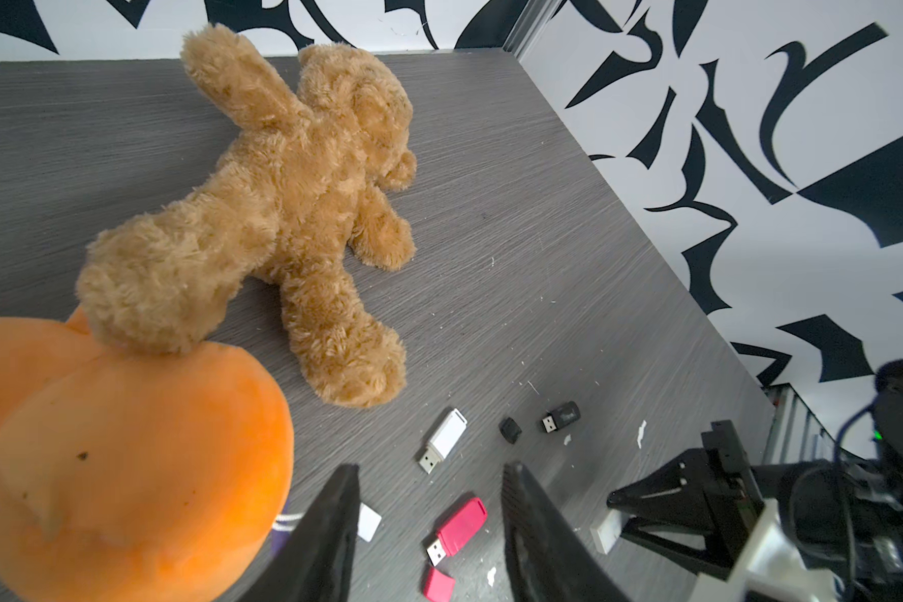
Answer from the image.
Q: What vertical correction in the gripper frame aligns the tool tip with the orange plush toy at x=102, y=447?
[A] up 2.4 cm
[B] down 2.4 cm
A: B
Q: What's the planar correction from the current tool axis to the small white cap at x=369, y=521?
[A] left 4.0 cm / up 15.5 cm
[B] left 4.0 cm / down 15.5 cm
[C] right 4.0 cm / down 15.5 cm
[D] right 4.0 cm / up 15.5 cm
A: B
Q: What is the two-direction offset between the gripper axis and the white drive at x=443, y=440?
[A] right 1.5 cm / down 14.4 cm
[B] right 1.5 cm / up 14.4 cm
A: A
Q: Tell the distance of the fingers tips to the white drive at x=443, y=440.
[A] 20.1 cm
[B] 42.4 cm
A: A
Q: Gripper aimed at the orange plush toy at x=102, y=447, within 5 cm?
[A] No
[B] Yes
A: A
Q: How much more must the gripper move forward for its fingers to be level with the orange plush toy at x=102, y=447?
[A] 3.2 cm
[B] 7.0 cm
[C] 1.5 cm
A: A
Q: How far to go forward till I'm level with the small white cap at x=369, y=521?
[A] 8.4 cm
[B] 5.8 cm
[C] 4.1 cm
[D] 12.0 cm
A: A
